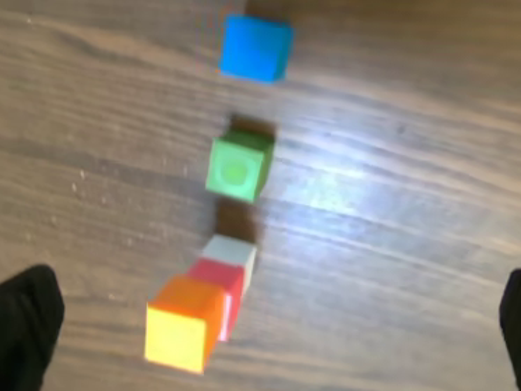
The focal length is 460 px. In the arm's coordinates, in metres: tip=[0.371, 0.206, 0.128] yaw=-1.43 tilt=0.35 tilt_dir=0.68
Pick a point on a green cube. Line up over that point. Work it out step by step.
Green cube: at (243, 147)
Spot straight below the gripper: (335, 157)
Error right in the picture ≈ -0.042 m
Error up in the picture ≈ 0.008 m
Picture right, in the arm's axes = (cos(yaw), sin(yaw)) = (cos(-1.43), sin(-1.43)) = (0.140, -0.990)
Picture up, in the arm's axes = (-sin(yaw), cos(yaw)) = (0.990, 0.140)
Move = error right × picture right + error up × picture up = -0.042 × (0.140, -0.990) + 0.008 × (0.990, 0.140) = (0.002, 0.043) m
New position = tip + move = (0.371, 0.206) + (0.002, 0.043) = (0.373, 0.249) m
Length of the move = √(0.002² + 0.043²) = 0.043 m
Lined up already (within 0.02 m)? 0.043 ≥ 0.02, so no
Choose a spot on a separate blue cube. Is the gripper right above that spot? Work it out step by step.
Separate blue cube: at (259, 39)
Spot straight below the gripper: (335, 157)
Error right in the picture ≈ -0.036 m
Error up in the picture ≈ 0.059 m
Picture right, in the arm's axes = (cos(yaw), sin(yaw)) = (cos(-1.43), sin(-1.43)) = (0.140, -0.990)
Picture up, in the arm's axes = (-sin(yaw), cos(yaw)) = (0.990, 0.140)
Move = error right × picture right + error up × picture up = -0.036 × (0.140, -0.990) + 0.059 × (0.990, 0.140) = (0.053, 0.044) m
New position = tip + move = (0.371, 0.206) + (0.053, 0.044) = (0.424, 0.250) m
Length of the move = √(0.053² + 0.044²) = 0.069 m
Lined up (within 0.02 m)? 0.069 ≥ 0.02, so no
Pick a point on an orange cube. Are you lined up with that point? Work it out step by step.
Orange cube: at (185, 313)
Spot straight below the gripper: (335, 157)
Error right in the picture ≈ -0.054 m
Error up in the picture ≈ -0.055 m
Picture right, in the arm's axes = (cos(yaw), sin(yaw)) = (cos(-1.43), sin(-1.43)) = (0.140, -0.990)
Picture up, in the arm's axes = (-sin(yaw), cos(yaw)) = (0.990, 0.140)
Move = error right × picture right + error up × picture up = -0.054 × (0.140, -0.990) + (-0.055) × (0.990, 0.140) = (-0.062, 0.046) m
New position = tip + move = (0.371, 0.206) + (-0.062, 0.046) = (0.309, 0.252) m
Length of the move = √((-0.062)² + 0.046²) = 0.077 m
Lined up (within 0.02 m)? 0.077 ≥ 0.02, so no
